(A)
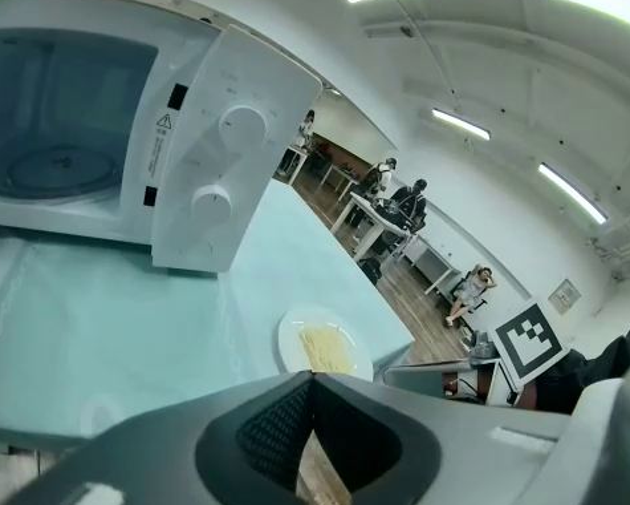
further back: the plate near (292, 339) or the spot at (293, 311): The spot at (293, 311).
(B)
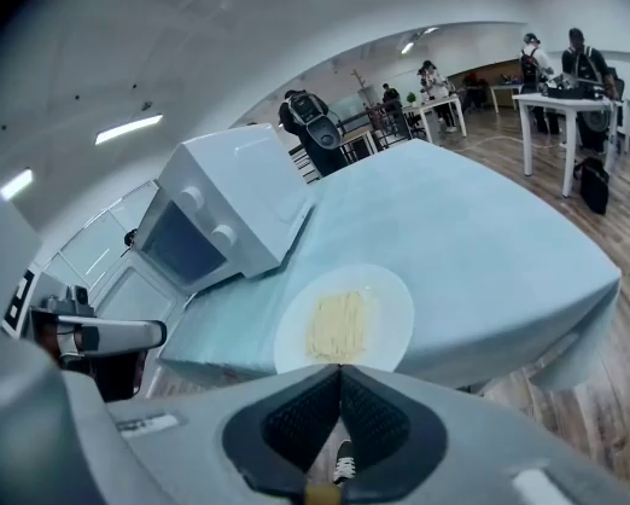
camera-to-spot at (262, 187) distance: 1 foot.
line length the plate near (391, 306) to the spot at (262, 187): 1 foot.
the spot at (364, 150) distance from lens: 10 feet.
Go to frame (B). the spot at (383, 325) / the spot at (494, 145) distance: 10 feet.
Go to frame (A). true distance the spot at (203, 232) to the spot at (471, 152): 18 feet.
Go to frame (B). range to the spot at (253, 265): 1 foot.
